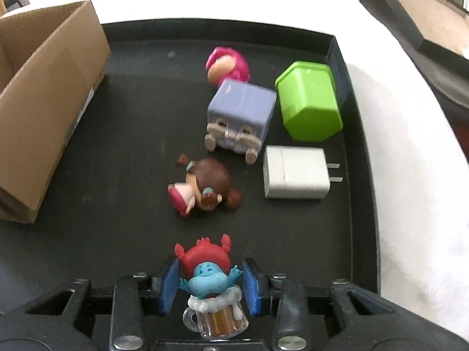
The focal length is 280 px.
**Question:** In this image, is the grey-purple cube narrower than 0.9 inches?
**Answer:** no

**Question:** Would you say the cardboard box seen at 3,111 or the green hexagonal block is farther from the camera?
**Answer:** green hexagonal block

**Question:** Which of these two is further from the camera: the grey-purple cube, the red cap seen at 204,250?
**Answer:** grey-purple cube

